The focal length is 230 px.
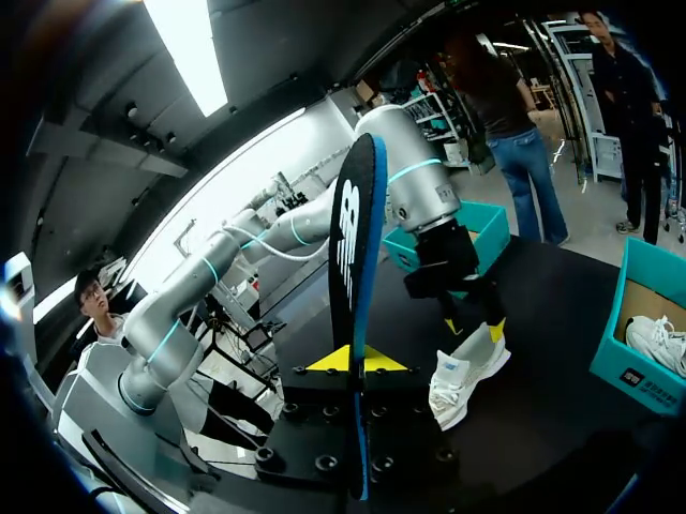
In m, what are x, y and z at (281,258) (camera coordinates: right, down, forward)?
(-0.714, -0.048, 2.017)

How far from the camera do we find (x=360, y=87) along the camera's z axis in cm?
369.7

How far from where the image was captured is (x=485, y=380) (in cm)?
39.7

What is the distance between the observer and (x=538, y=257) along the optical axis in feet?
1.743

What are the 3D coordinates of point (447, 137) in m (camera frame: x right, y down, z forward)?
(1.466, -2.070, 3.070)

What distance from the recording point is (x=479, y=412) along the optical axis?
347 mm

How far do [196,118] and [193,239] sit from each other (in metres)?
2.480

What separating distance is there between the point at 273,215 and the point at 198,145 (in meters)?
2.390

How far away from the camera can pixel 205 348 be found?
1.485 meters

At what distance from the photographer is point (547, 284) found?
1.496ft

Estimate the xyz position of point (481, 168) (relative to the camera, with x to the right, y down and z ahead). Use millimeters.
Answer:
(1811, -1394, 2732)

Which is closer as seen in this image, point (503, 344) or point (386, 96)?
point (503, 344)

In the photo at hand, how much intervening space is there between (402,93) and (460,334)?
373.0cm

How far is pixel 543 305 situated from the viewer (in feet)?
1.394

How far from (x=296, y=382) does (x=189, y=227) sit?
7.294 feet

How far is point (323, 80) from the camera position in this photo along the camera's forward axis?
151.19 inches

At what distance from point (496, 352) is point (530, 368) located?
113 mm

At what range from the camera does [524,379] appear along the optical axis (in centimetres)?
33.7

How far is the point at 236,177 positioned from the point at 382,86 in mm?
3280

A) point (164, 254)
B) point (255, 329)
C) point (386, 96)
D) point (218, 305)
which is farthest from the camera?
point (164, 254)

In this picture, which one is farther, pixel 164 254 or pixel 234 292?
pixel 164 254

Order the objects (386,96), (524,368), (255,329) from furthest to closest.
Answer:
(386,96)
(255,329)
(524,368)

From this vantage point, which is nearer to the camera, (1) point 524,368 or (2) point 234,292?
(1) point 524,368
